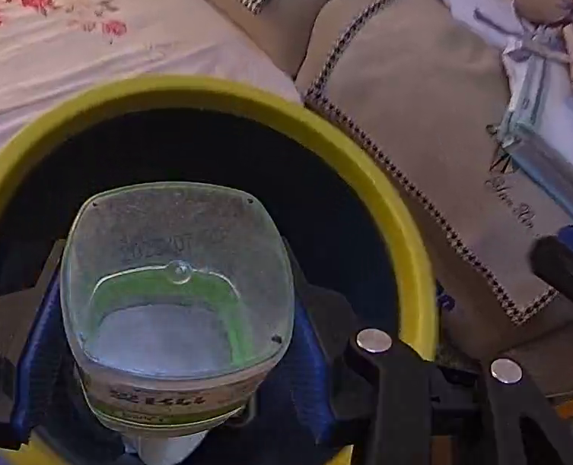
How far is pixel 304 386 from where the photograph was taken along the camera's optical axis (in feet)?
0.284

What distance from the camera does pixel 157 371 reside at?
3.28 inches

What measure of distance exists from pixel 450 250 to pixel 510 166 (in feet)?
0.613

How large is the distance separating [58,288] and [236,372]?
1.56 inches

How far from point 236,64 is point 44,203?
779mm

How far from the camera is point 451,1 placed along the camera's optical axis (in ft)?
2.558

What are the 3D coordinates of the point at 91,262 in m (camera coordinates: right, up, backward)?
(-0.038, -0.007, -0.086)

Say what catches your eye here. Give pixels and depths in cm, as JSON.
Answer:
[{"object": "bin", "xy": [384, 192], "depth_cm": 25.3}, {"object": "bottle", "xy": [176, 291], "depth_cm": 9.1}]

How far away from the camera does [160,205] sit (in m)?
0.095

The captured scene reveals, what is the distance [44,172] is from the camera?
202 mm

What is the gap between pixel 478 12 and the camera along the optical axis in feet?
2.617

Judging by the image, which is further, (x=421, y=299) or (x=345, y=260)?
(x=345, y=260)

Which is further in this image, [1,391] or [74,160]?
[74,160]

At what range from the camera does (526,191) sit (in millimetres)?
682

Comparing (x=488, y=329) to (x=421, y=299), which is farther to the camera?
(x=488, y=329)

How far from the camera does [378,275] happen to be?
0.258 m

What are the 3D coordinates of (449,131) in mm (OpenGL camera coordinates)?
(272, 149, -725)

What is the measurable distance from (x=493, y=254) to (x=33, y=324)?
77.1 centimetres
